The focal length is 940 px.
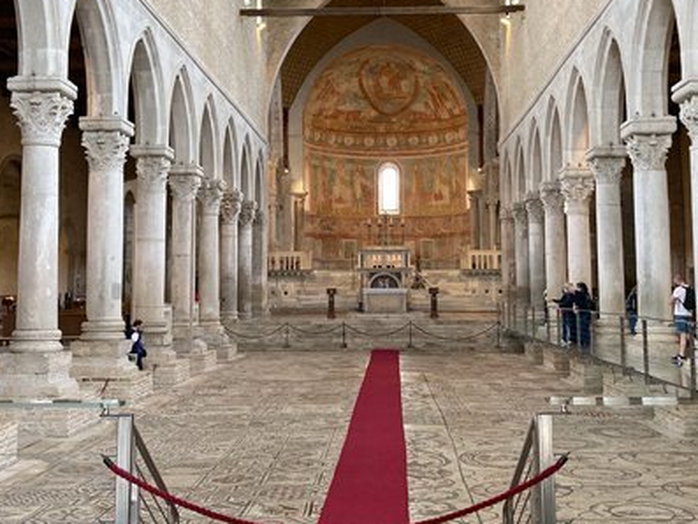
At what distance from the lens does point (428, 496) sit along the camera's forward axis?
799 cm

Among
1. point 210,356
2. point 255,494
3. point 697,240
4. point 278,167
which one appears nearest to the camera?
point 255,494

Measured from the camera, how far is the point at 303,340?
26.1 metres

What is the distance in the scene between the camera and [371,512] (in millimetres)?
7391

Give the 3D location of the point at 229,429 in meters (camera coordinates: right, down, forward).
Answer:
(-1.47, 2.06, 11.79)

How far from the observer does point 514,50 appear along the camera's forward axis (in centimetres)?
3104

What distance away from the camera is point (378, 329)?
26.4m

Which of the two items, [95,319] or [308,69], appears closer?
[95,319]

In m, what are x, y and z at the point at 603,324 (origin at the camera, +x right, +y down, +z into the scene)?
(5.03, 1.22, 18.59)

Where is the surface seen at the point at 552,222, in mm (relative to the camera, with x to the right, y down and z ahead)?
(5467, -1067, 25112)

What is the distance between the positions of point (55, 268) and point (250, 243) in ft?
61.9

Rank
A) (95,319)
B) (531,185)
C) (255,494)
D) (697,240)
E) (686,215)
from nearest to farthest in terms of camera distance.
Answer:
(255,494), (697,240), (95,319), (531,185), (686,215)

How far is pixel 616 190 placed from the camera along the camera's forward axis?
19131 millimetres

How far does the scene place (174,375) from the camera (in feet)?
56.9

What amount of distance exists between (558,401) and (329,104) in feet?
138

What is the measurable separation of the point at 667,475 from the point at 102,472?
532 cm

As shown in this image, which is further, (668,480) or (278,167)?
(278,167)

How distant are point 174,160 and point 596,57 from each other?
31.9ft

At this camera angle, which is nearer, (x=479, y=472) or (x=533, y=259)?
(x=479, y=472)

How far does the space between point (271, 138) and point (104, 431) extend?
101 feet

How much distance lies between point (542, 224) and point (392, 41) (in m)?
16.4

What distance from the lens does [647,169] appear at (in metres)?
15.7

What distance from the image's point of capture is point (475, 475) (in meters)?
8.87
